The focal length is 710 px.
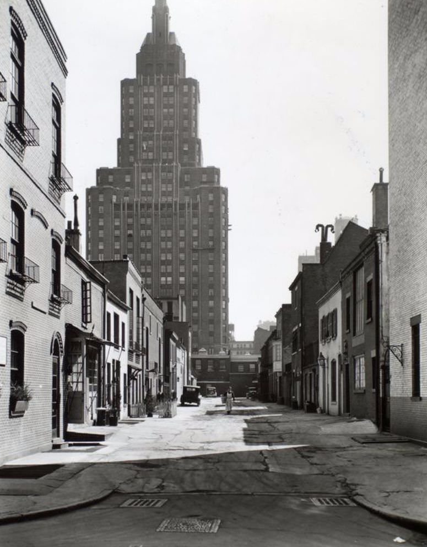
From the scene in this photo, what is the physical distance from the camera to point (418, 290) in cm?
1983

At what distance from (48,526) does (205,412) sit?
132 ft

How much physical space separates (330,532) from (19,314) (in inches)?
380

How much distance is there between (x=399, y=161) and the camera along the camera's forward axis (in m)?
22.0

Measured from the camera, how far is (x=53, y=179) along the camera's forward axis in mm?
19469

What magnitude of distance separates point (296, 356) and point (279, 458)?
37713 mm

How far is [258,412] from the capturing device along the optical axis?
153ft

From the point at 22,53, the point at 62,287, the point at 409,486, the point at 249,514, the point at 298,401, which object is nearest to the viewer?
the point at 249,514

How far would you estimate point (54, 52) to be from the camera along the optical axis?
19.9m

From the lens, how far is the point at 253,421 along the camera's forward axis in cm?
3442

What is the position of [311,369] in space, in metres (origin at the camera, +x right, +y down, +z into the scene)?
(6.41, 6.27, 46.65)

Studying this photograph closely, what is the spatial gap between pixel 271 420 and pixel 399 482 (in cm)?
2195

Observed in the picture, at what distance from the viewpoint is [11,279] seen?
15457mm

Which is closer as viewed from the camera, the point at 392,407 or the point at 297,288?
the point at 392,407

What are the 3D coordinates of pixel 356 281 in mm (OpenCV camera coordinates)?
(6077, 329, 30376)

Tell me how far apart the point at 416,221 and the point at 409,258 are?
1.26 m

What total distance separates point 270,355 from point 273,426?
4753 cm

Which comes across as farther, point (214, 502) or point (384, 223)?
point (384, 223)

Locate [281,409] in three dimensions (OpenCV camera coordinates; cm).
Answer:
(482, 960, 5034)

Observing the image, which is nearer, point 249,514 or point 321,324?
point 249,514

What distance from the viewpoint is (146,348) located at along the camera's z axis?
4728 cm

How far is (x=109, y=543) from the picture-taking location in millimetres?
8267

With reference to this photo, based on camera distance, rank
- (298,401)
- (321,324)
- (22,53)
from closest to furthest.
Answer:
(22,53), (321,324), (298,401)
